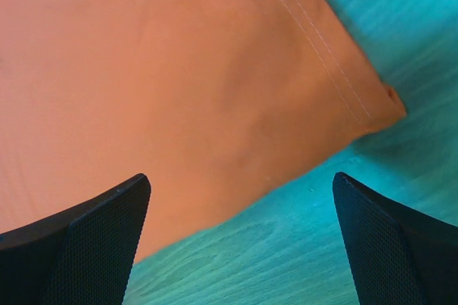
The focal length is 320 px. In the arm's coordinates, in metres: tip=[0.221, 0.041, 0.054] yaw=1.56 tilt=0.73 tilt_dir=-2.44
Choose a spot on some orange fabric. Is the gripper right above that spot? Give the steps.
Orange fabric: pixel (195, 66)
Spot straight below the gripper: (279, 151)
Error right in the picture ≈ -0.056 m
Error up in the picture ≈ 0.045 m
Picture right, in the arm's axes = (cos(yaw), sin(yaw)) = (cos(1.56), sin(1.56)) = (0.011, 1.000)
Picture up, in the arm's axes = (-sin(yaw), cos(yaw)) = (-1.000, 0.011)
Move = error right × picture right + error up × picture up = -0.056 × (0.011, 1.000) + 0.045 × (-1.000, 0.011) = (-0.046, -0.056) m
Target = tip + move = (0.221, 0.041) + (-0.046, -0.056) = (0.175, -0.015) m
Distance to move = √((-0.046)² + (-0.056)²) = 0.072 m
Lined up (within 0.02 m)? 0.072 ≥ 0.02, so no
